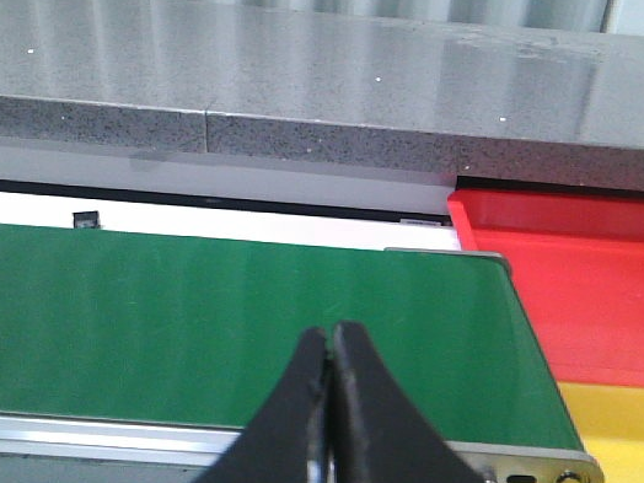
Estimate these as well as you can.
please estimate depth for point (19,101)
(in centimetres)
51.3 cm

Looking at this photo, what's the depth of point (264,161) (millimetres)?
542 mm

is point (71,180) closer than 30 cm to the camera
no

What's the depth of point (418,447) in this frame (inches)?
3.0 in

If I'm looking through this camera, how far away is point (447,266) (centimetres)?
36.2 cm

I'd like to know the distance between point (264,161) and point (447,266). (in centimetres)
23.6 cm

